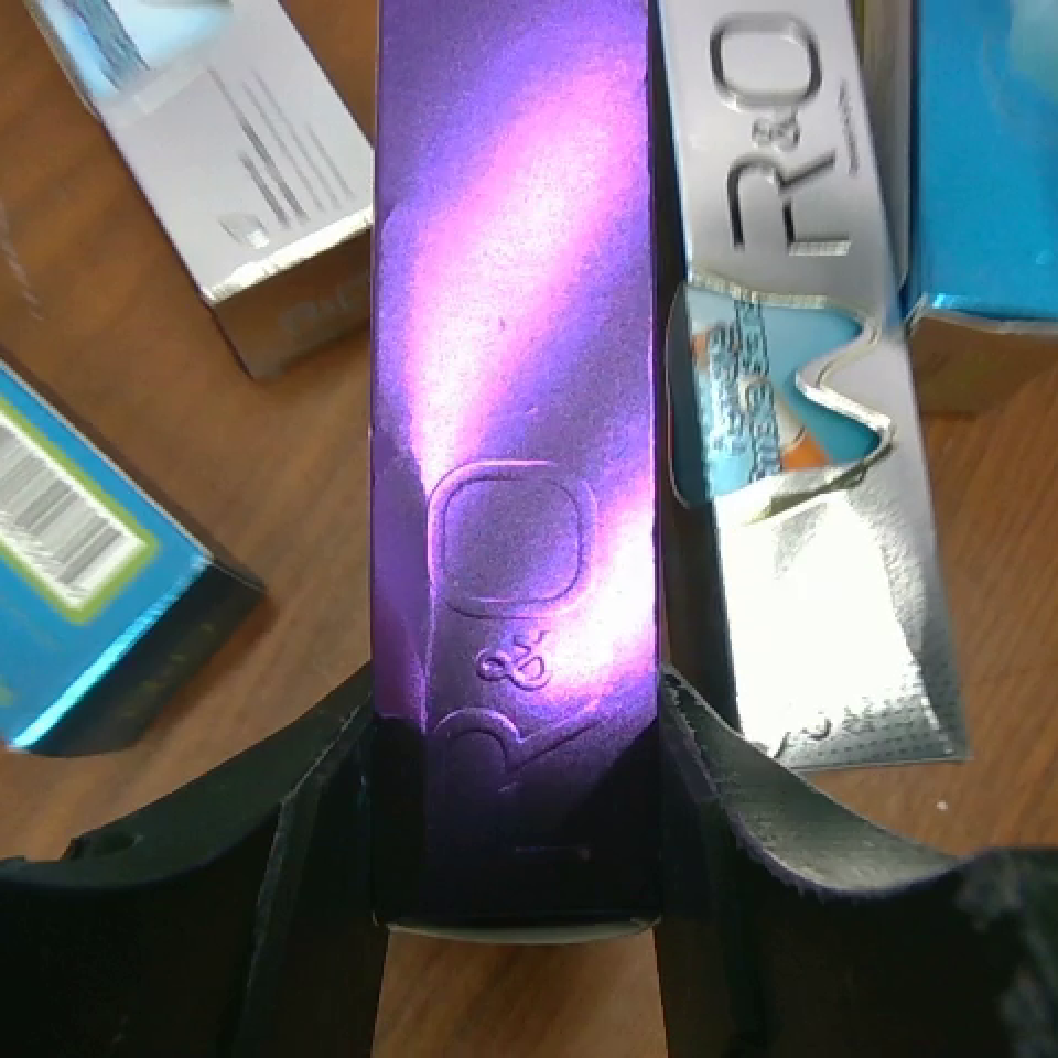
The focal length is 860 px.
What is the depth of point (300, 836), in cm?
8.5
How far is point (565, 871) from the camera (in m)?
0.108
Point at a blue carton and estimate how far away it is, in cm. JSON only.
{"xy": [54, 594], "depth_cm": 15.6}
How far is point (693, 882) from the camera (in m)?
0.090
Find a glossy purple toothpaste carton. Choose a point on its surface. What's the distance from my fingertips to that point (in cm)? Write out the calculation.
Where the fingertips would meet: at (526, 678), depth ≈ 14.8 cm
Glossy purple toothpaste carton: at (512, 236), depth ≈ 11.9 cm
Forward = object depth - fingertip depth = 11.9 - 14.8 = -2.9 cm
Right of the fingertips ≈ 0.0 cm
Down from the fingertips ≈ -6.6 cm
Distance = sqrt(forward^2 + right^2 + down^2) = sqrt((-2.9)^2 + 0.0^2 + (-6.6)^2) = 7.2 cm
